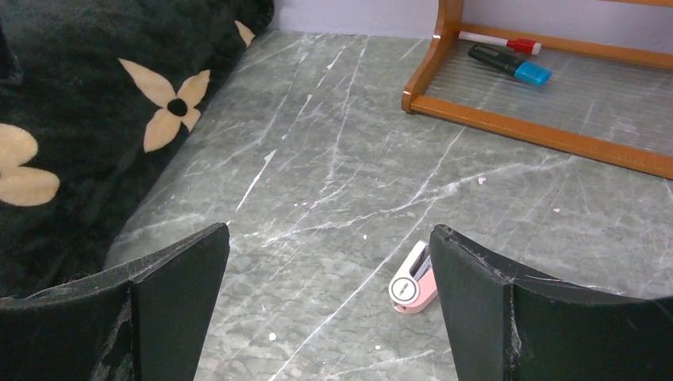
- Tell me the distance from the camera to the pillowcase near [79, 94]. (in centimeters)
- Estimated at 37.9 cm.
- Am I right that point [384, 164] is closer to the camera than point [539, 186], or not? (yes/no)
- no
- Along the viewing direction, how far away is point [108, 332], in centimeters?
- Its depth is about 7.3 cm.
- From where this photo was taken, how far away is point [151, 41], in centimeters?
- I'd estimate 45.1 cm.
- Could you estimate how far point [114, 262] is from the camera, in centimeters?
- I'd estimate 40.3 cm.
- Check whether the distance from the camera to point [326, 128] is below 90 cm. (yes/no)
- yes
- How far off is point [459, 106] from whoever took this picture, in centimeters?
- That's 41.8 cm.
